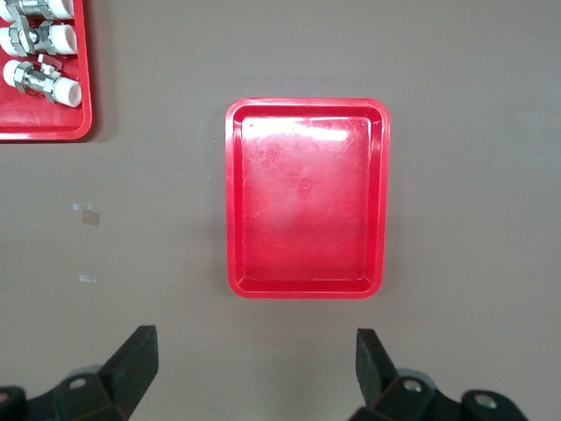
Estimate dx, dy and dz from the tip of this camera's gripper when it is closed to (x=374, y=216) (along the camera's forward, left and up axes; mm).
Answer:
(409, -166, 52)

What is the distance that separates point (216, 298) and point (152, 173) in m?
0.249

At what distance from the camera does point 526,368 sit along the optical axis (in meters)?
0.628

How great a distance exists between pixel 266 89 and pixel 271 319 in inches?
15.86

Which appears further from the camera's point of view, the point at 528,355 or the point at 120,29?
the point at 528,355

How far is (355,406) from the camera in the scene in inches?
25.26

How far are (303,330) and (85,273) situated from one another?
409 millimetres

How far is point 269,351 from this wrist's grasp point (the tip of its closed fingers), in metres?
0.504

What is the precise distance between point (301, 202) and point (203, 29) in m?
0.325

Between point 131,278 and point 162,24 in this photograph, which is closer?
point 162,24

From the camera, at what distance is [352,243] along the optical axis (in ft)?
1.956

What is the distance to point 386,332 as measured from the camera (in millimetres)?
620

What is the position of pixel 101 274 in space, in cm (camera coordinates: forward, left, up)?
(60.9, 32.8, -11.4)

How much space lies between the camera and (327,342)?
62.4 cm

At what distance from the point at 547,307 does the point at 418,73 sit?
0.481 m

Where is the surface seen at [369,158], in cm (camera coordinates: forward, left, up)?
(57.5, -14.7, 9.1)

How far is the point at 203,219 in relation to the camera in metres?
0.593

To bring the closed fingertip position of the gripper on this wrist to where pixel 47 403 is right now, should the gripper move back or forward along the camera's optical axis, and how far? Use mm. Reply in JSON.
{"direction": "back", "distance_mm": 63}

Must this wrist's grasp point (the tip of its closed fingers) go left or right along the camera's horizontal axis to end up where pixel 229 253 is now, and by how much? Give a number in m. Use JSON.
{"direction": "left", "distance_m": 0.079}

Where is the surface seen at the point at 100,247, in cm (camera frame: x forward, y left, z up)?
(60.2, 32.5, -6.4)

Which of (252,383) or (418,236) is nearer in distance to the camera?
(418,236)

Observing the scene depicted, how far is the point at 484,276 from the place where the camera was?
0.604m

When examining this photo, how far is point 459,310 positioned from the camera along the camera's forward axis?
0.613 metres

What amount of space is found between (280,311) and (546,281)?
482 mm

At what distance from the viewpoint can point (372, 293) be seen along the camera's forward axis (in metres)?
0.575
